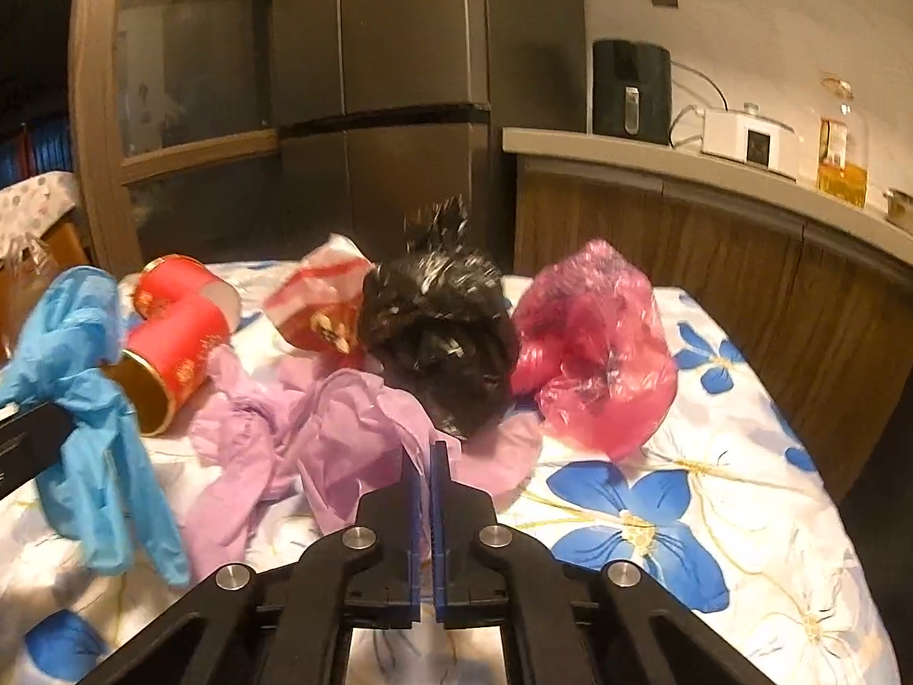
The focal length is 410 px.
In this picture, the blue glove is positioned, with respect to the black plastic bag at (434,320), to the left.
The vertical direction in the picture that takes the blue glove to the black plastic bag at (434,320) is up.
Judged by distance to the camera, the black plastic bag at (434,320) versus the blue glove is farther.
